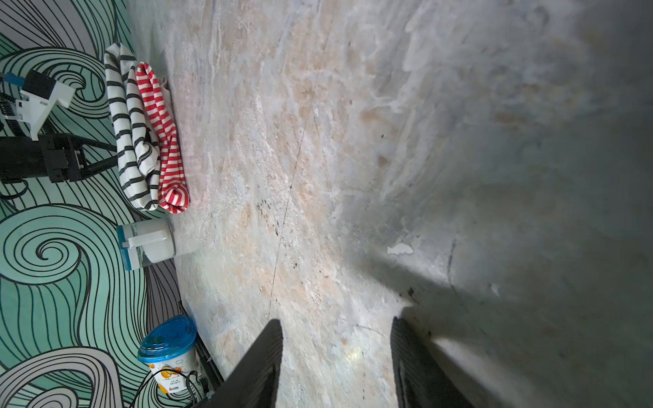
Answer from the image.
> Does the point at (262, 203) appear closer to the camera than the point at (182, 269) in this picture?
yes
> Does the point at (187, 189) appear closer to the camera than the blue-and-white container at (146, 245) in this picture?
yes
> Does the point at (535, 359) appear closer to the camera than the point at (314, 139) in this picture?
yes
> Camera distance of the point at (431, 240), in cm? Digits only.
8.0
